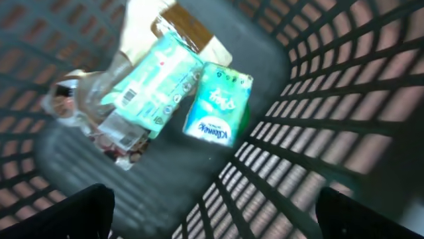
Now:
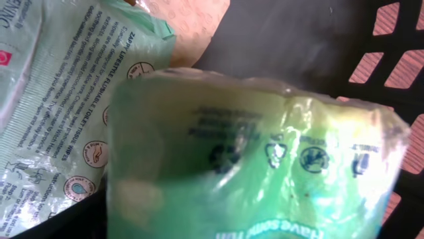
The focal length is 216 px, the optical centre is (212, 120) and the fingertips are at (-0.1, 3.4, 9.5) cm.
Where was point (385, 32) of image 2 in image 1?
[293, 77]
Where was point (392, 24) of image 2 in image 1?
[295, 74]
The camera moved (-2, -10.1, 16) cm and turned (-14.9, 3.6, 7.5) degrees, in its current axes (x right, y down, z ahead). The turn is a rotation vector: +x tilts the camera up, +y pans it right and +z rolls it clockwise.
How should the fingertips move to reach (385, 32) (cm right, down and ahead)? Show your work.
Match in image 1: (293, 77)
Lens distortion: small
Without the rotation = (293, 77) rotated by (14.9, -3.6, -7.5) degrees = (274, 5)
Parallax in x = 274 - 385 = -111 px
Pixels from centre = 274 - 212 = 62 px
Depth = (focal length * move right - pixels from centre * move ahead) / parallax = (216 * (-2) - 62 * 16) / (-111) = (-432 - 992) / (-111) = -1424 / (-111) = 12.8 cm
Right of the camera: about 10.4 cm
Down from the camera: about -5.3 cm
Offset = (right, down, depth) - fingertips = (10.4, -5.3, 12.8) - (-0.1, 3.4, 9.5) = (10.5, -8.7, 3.3) cm
Between the fingers? no
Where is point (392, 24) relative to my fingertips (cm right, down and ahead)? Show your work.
Match in image 1: (295, 74)
Lens distortion: small
Without the rotation = (295, 74) rotated by (14.9, -3.6, -7.5) degrees = (276, 1)
Parallax in x = 276 - 392 = -116 px
Pixels from centre = 276 - 212 = 64 px
Depth = (focal length * move right - pixels from centre * move ahead) / parallax = (216 * (-2) - 64 * 16) / (-116) = (-432 - 1024) / (-116) = -1456 / (-116) = 12.6 cm
Right of the camera: about 10.7 cm
Down from the camera: about -5.6 cm
Offset = (right, down, depth) - fingertips = (10.7, -5.6, 12.6) - (-0.1, 3.4, 9.5) = (10.8, -9.0, 3.1) cm
Between the fingers? no
